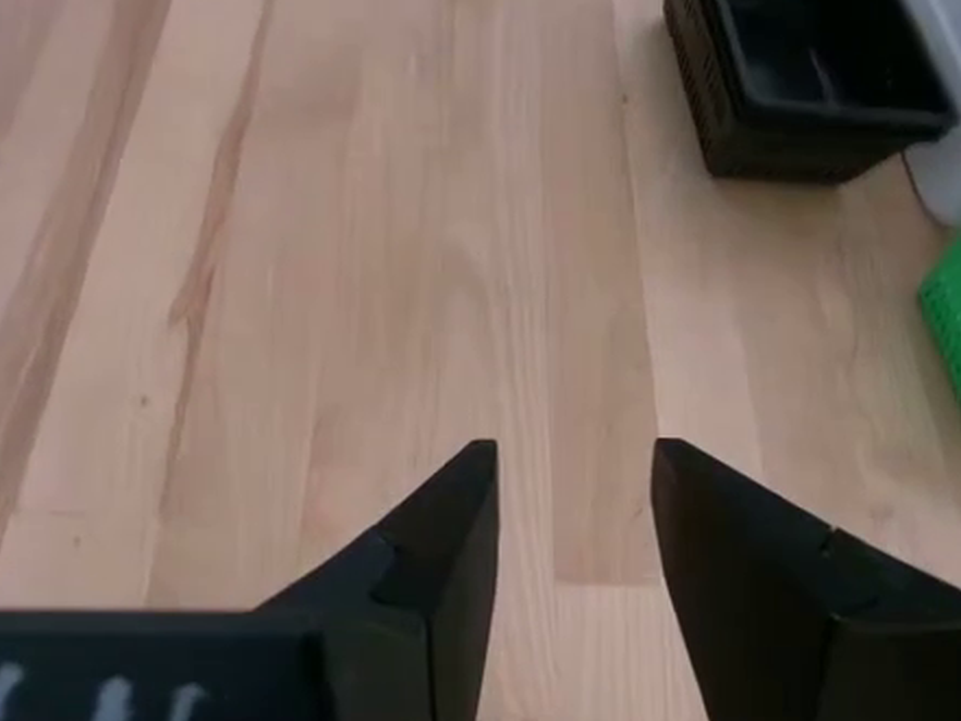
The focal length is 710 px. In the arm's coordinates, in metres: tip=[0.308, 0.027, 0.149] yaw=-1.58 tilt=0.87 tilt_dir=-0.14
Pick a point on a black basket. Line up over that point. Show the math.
Black basket: at (811, 77)
Going straight down, the gripper lands at: (464, 612)
Gap right in the picture ≈ 0.190 m
Gap up in the picture ≈ 0.295 m
Picture right, in the arm's axes = (cos(yaw), sin(yaw)) = (cos(-1.58), sin(-1.58)) = (-0.009, -1.000)
Picture up, in the arm's axes = (-sin(yaw), cos(yaw)) = (1.000, -0.009)
Move = gap right * picture right + gap up * picture up = 0.190 * (-0.009, -1.000) + 0.295 * (1.000, -0.009) = (0.293, -0.193) m
New position = tip + move = (0.308, 0.027) + (0.293, -0.193) = (0.601, -0.166) m
Length of the move = sqrt(0.293^2 + (-0.193)^2) = 0.351 m
Already lined up (within 0.02 m)? 0.351 >= 0.02, so no
